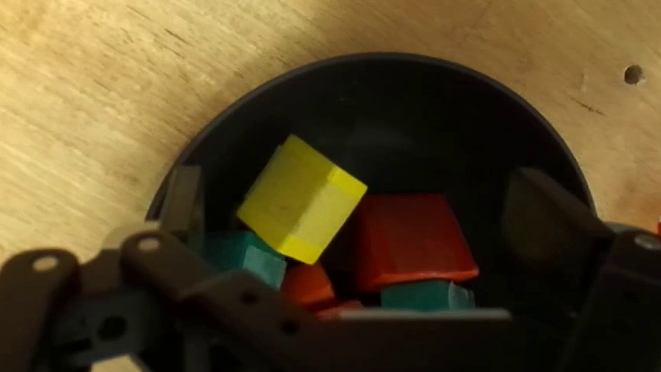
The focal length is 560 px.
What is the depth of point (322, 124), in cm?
24.8
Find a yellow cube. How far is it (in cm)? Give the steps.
Location: (305, 194)
Edge pixels: (269, 244), (329, 160)
Apparent size = √((329 − 269)² + (244 − 160)²) = 103 px
Physical size ≈ 4.1 cm
Depth = focal length × physical size ÷ apparent size = 560 × 4.1 ÷ 103 = 22.3 cm
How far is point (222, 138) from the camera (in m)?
0.206
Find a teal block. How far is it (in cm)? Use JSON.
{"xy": [425, 294], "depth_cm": 22.9}
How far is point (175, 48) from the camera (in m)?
0.243
